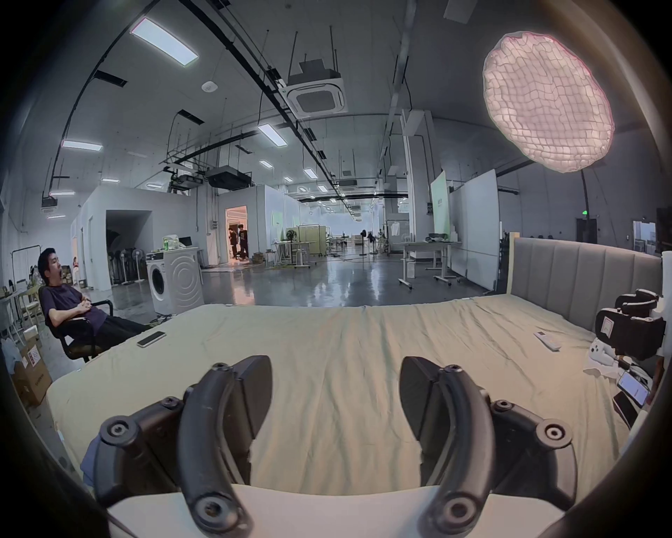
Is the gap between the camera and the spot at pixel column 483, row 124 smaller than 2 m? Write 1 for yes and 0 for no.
0
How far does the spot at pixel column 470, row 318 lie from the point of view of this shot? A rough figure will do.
0.7 m, roughly.
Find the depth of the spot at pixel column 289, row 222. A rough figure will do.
The depth is 7.6 m.
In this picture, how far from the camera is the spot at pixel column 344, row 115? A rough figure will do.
Approximately 5.2 m.
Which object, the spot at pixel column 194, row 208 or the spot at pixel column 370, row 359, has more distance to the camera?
The spot at pixel column 194, row 208.
